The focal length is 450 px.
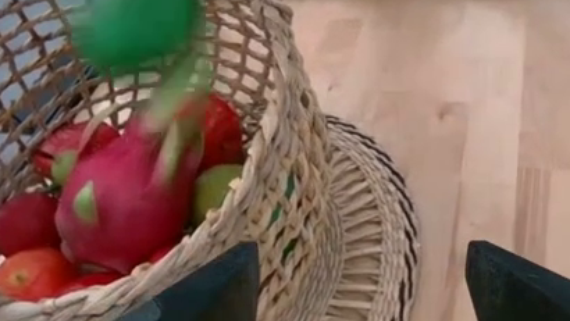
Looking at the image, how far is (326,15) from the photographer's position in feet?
1.942

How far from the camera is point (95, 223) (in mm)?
293

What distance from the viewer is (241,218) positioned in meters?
0.213

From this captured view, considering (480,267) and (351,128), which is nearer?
(480,267)

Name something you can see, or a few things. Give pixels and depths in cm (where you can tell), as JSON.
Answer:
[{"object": "round woven mat", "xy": [359, 252], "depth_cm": 36.8}, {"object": "round green fruit", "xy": [136, 18]}, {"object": "pink dragon fruit", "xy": [123, 203], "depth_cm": 29.6}]

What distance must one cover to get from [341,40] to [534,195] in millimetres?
296

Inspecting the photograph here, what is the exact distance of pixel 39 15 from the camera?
0.372 meters

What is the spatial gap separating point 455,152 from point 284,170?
23.3 centimetres

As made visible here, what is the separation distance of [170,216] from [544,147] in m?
0.321

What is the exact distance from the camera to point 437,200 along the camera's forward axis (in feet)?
1.259

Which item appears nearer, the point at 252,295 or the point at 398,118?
the point at 252,295

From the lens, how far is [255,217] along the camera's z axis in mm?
222

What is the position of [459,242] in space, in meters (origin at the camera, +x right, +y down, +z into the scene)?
(0.143, 0.067, 0.355)

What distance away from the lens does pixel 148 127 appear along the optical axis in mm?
306

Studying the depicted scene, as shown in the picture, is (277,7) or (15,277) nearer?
(277,7)

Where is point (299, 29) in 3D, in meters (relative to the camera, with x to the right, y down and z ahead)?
(0.020, -0.167, 0.589)

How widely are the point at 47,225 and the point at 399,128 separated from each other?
0.335 meters

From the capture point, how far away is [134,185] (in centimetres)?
30.0
